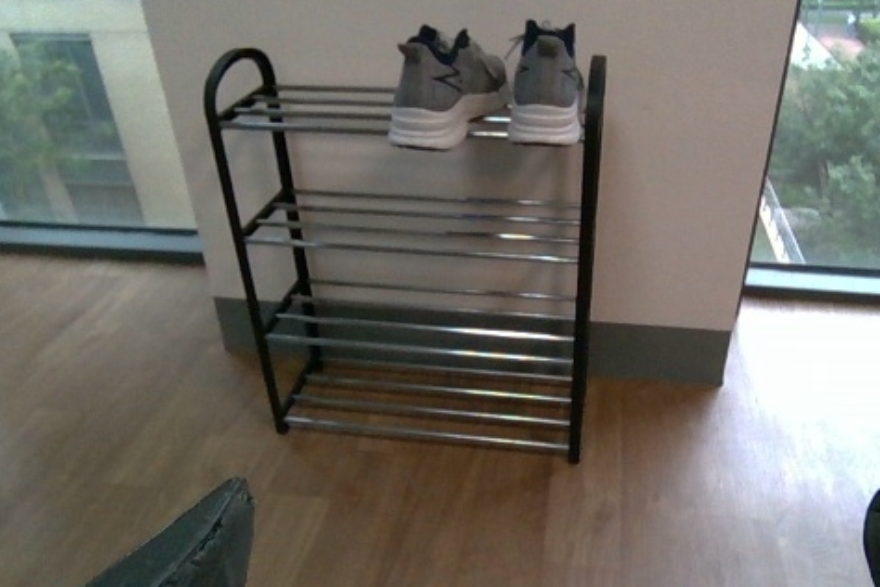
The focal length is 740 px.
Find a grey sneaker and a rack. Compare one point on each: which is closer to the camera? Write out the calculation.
Grey sneaker: pixel (452, 80), depth ≈ 83.0 cm
Rack: pixel (465, 385), depth ≈ 129.4 cm
Depths: 83.0 < 129.4
Closer to the camera: grey sneaker
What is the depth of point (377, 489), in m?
1.091
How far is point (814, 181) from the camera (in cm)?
144.3
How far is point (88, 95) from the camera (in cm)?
160.9
